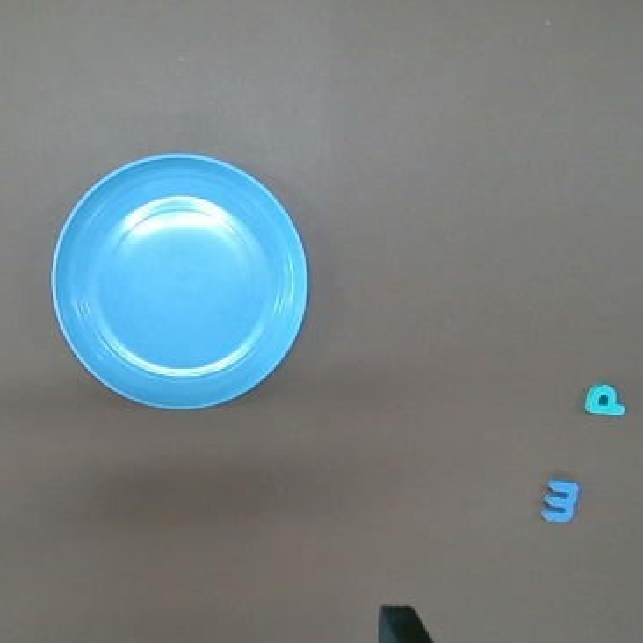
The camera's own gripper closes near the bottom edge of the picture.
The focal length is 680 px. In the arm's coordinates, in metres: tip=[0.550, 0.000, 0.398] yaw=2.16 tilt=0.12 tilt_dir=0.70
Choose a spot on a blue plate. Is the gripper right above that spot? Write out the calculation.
Blue plate: pixel (180, 267)
Where the gripper would land: (203, 341)
Gap right in the picture ≈ -0.016 m
Gap up in the picture ≈ 0.059 m
Picture right, in the arm's axes = (cos(yaw), sin(yaw)) = (cos(2.16), sin(2.16)) = (-0.556, 0.831)
Picture up, in the arm's axes = (-sin(yaw), cos(yaw)) = (-0.831, -0.556)
Move = gap right × picture right + gap up × picture up = -0.016 × (-0.556, 0.831) + 0.059 × (-0.831, -0.556) = (-0.040, -0.046) m
Target = tip + move = (0.550, 0.000) + (-0.040, -0.046) = (0.510, -0.046) m
Length of the move = √((-0.040)² + (-0.046)²) = 0.061 m
Lined up (within 0.02 m)? 0.061 ≥ 0.02, so no
